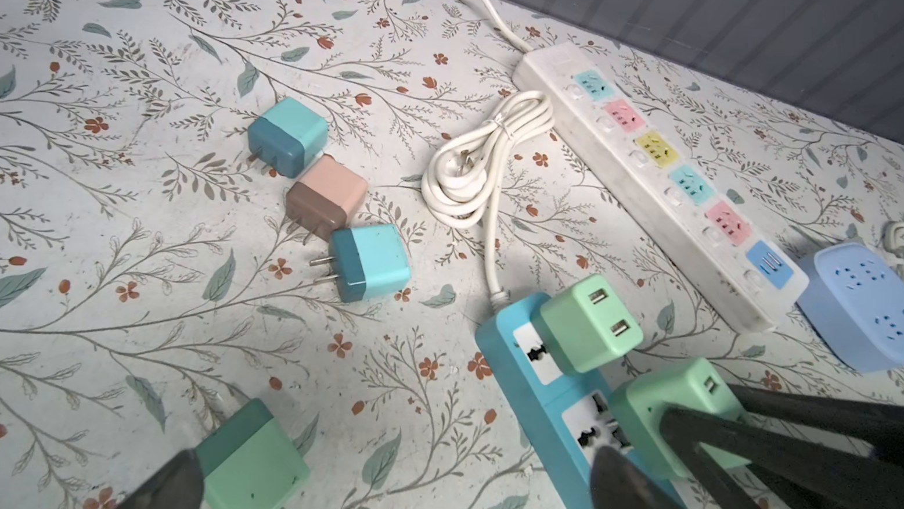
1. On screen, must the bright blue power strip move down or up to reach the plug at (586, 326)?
Up
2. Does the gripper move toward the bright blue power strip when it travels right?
Yes
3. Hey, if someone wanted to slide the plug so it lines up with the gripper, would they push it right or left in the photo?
Left
